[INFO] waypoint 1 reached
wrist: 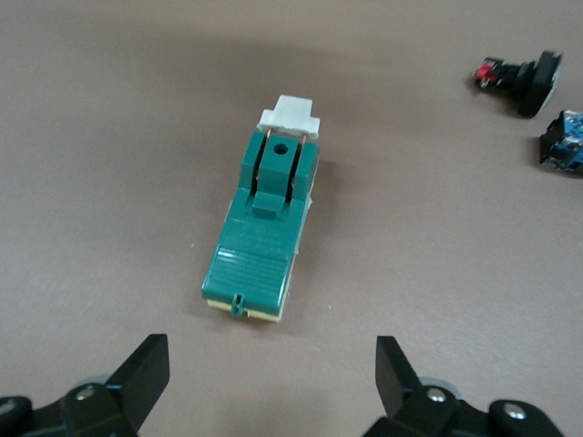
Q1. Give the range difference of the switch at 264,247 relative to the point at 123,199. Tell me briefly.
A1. I'd say -4.5 cm.

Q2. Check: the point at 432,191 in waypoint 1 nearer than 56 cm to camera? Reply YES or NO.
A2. YES.

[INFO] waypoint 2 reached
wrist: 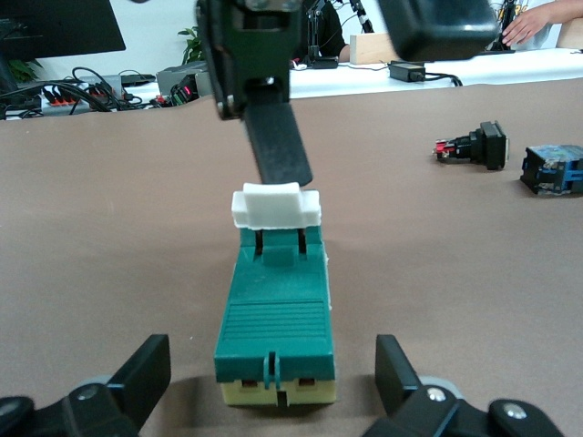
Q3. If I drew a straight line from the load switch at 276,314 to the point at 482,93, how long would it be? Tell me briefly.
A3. ~65.6 cm

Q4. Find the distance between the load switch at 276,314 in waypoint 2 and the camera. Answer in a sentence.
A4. The load switch at 276,314 in waypoint 2 sits about 14.1 cm away.

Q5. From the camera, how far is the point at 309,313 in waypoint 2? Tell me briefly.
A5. Its depth is about 14.0 cm.

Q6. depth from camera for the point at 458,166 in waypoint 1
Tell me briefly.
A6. The depth is 27.7 cm.

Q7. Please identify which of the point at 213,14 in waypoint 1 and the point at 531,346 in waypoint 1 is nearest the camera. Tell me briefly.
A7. the point at 531,346 in waypoint 1

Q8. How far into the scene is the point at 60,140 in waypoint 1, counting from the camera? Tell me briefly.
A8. Somewhere near 26.5 cm.

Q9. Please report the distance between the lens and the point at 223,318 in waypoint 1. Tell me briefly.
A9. The depth is 20.6 cm.

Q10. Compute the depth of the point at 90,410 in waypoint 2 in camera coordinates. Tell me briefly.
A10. 9.8 cm.

